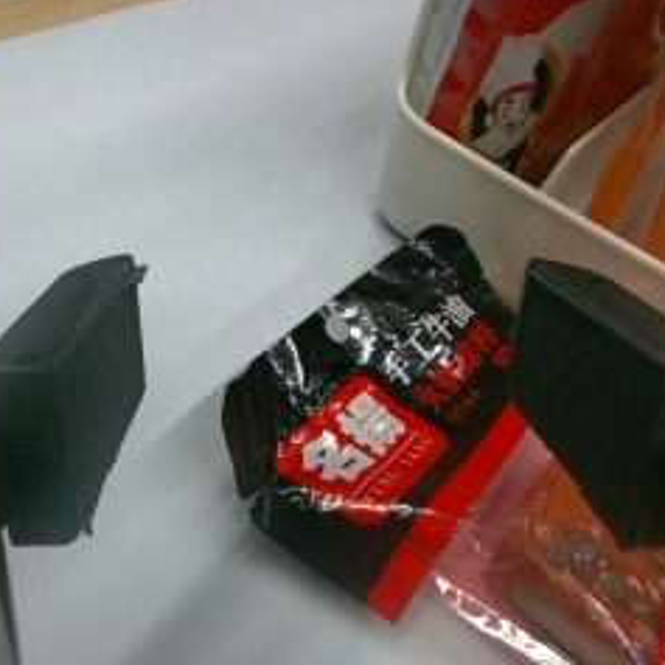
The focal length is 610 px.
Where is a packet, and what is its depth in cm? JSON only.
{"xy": [374, 425], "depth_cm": 16.6}
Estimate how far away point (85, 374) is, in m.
0.082
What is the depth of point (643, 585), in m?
0.138
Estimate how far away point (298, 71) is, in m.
0.312
